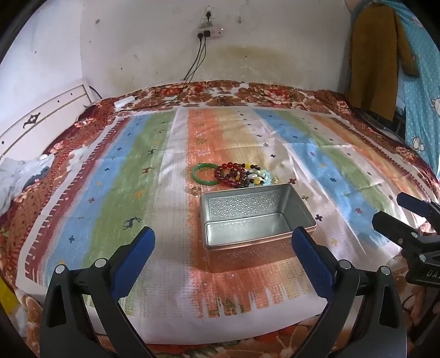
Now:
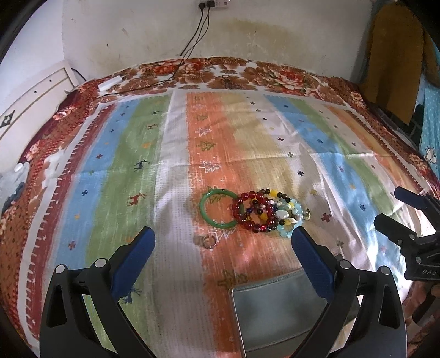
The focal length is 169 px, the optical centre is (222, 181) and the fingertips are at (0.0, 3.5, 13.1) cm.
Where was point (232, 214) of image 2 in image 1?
[214, 177]
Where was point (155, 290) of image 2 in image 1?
[152, 218]
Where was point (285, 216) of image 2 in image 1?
[254, 176]
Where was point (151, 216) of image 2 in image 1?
[156, 178]
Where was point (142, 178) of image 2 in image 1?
[152, 159]
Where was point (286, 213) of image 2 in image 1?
[255, 175]
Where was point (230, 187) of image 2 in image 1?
[215, 163]
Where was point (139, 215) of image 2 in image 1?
[148, 178]
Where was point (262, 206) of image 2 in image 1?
[237, 172]
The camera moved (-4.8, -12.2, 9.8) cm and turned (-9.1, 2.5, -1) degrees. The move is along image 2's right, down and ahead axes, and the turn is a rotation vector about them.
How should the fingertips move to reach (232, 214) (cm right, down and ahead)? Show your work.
Match in image 1: (214, 177)
Lens distortion: small
Corrected for the turn = (214, 177) rotated by (9.1, -2.5, 1) degrees = (207, 150)
Parallax in y = 150 − 214 = -64 px
Pixels from centre = 150 − 181 = -31 px
Depth = (focal length × move down − pixels from centre × move ahead) / parallax = (169 × (-12.2) − (-31) × 9.8) / (-64) = (-2061.8 − (-303.8)) / (-64) = -1758 / (-64) = 27.5 cm
Right of the camera = (x − centre x) × depth / focal length = (232 − 222) × 27.5 / 169 = 1.6 cm
Down from the camera = (y − centre y) × depth / focal length = (214 − 181) × 27.5 / 169 = 5.4 cm
From the fingertips = (right, down, depth) − fingertips = (1.6, 5.4, 27.5) − (0.0, 3.5, 13.1) = (1.6, 1.9, 14.4) cm
If I closed now, would that point be between the fingertips? no
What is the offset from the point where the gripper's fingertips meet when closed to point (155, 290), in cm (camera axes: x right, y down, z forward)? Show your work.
Match in image 1: (152, 218)
Lens distortion: too large to triangulate
Depth ≈ 17.4 cm
Right of the camera ≈ -8.8 cm
Down from the camera ≈ 14.1 cm
From the fingertips = (right, down, depth) − fingertips = (-8.8, 14.1, 17.4) − (0.0, 3.5, 13.1) = (-8.8, 10.6, 4.3) cm
If I closed now, would that point be between the fingertips? no
